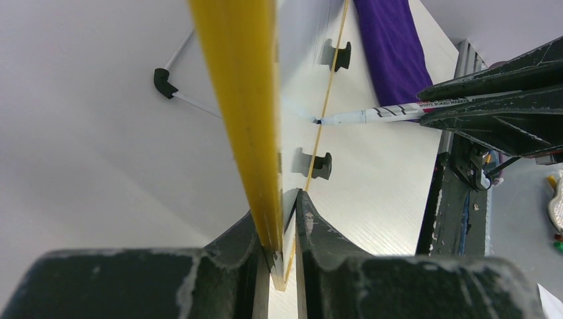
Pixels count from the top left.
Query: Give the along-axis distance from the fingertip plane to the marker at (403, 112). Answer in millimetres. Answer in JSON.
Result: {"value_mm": 57}
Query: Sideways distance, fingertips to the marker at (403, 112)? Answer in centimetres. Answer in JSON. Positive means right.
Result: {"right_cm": 7.7}
